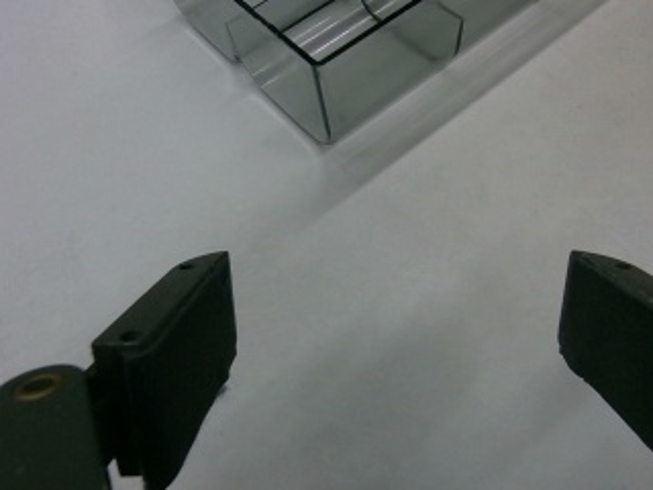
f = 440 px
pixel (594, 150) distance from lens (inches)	6.0
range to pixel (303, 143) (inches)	6.8
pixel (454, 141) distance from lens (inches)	6.4
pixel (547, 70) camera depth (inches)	6.7
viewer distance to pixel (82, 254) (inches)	6.5
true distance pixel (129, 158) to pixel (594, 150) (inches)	7.0
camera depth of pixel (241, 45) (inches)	6.6
